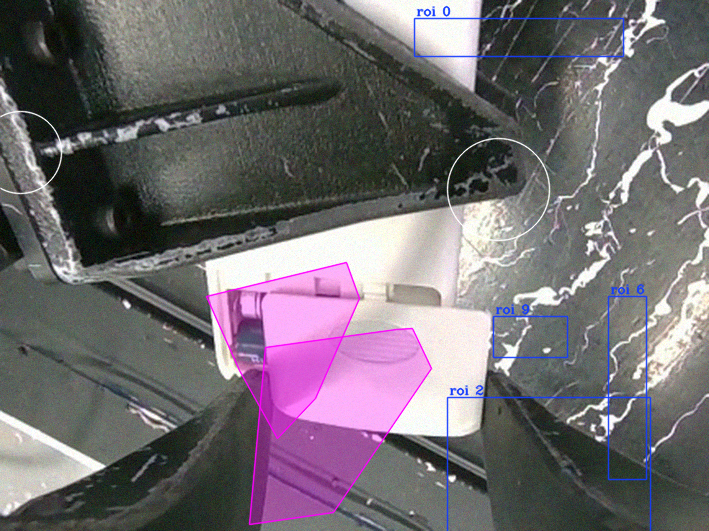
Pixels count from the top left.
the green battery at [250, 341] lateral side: Left.
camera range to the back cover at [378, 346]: 5.3 in.
